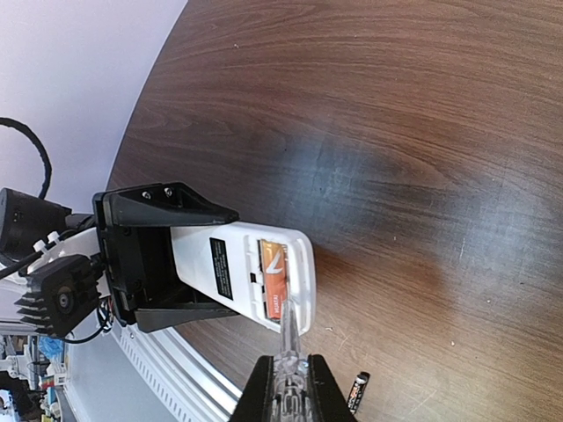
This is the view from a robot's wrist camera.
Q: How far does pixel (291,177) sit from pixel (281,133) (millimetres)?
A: That's roughly 55mm.
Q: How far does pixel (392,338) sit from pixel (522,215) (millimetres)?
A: That's roughly 142mm.
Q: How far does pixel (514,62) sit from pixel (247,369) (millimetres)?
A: That's roughly 402mm.
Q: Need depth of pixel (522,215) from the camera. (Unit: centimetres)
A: 17.7cm, roughly.
